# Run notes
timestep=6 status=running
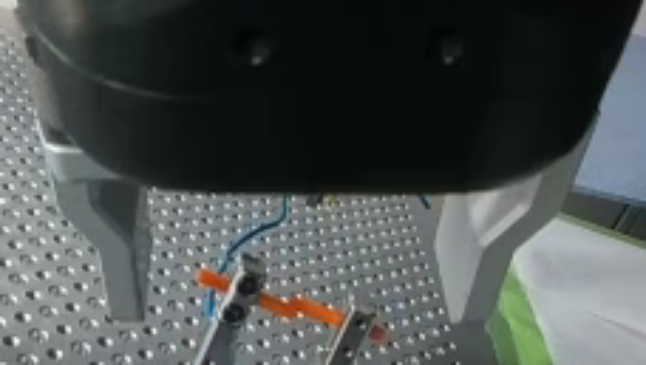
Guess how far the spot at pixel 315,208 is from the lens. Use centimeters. About 63.5 centimetres
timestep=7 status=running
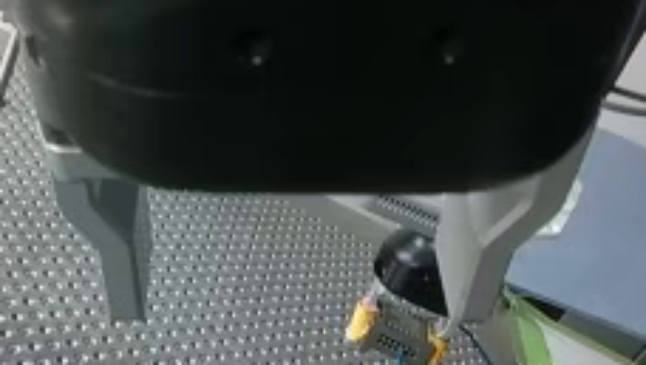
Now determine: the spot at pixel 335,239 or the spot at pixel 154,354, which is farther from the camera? The spot at pixel 335,239
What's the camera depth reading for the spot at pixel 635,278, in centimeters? About 113.5 centimetres
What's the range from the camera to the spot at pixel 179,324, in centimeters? About 63.6 centimetres
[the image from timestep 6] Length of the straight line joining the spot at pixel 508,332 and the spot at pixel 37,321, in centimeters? About 31.5 centimetres
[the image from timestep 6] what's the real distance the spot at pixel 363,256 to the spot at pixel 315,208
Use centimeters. About 6.2 centimetres
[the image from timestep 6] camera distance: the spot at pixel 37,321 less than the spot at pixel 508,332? Yep
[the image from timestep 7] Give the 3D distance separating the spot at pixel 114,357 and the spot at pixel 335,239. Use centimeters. About 36.1 centimetres
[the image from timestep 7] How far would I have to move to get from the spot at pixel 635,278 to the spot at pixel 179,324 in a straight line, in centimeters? About 70.8 centimetres
